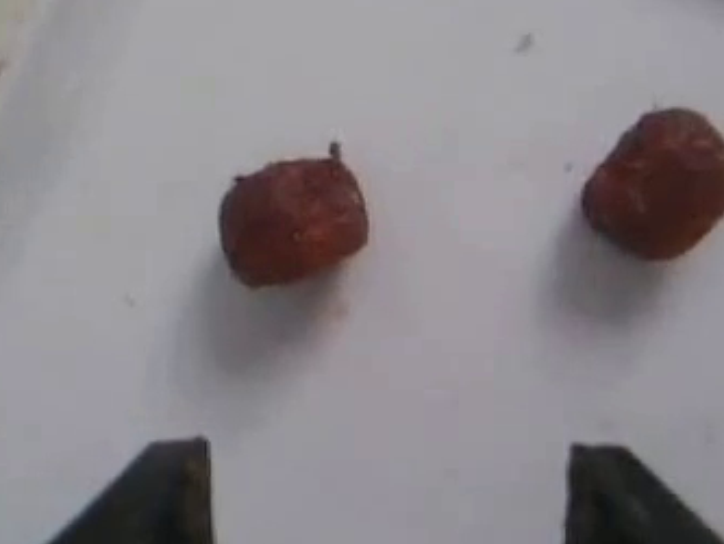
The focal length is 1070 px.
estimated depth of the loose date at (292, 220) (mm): 177
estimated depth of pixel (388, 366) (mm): 195
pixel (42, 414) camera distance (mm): 202
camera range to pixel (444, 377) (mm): 194
